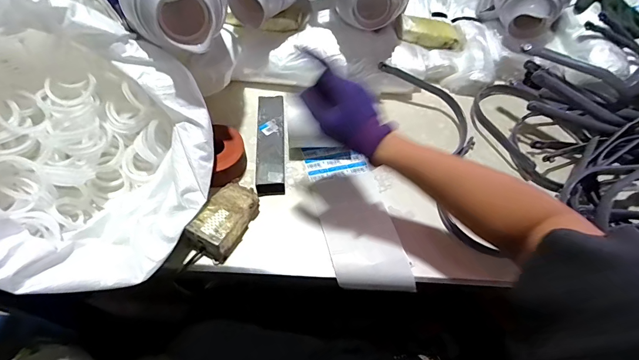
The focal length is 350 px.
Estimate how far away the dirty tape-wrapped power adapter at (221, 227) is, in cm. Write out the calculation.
Edges: (252, 188), (200, 252)
True size ≈ 12.4 cm
Size in pixels = sqrt((252 - 200)^2 + (252 - 188)^2) = 82 px
Distance = focal length * true size / size in pixels = 350 * 12.4 / 82 = 52.9 cm
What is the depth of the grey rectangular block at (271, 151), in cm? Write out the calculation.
Edges: (270, 96), (269, 195)
True size ≈ 17.6 cm
Size in pixels = sqrt((270 - 269)^2 + (195 - 96)^2) = 99 px
Distance = focal length * true size / size in pixels = 350 * 17.6 / 99 = 62.2 cm
